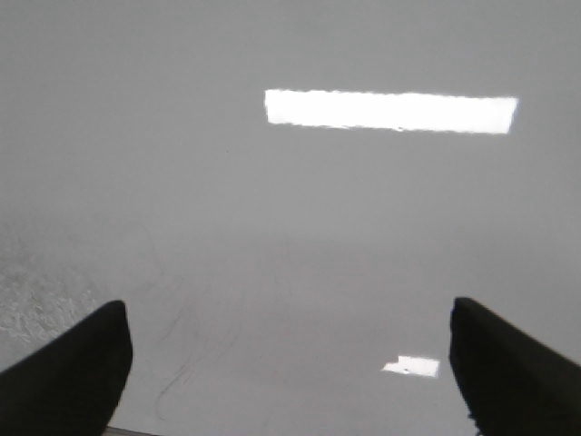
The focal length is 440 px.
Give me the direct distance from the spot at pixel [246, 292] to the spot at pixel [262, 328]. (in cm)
2.7 cm.
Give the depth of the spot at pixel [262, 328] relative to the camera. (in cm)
31.3 cm.
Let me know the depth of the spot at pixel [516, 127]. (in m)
0.322 m.
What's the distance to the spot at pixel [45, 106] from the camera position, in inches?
14.4 in.
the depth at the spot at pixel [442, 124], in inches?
12.9 in.
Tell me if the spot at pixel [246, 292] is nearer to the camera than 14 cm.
No.
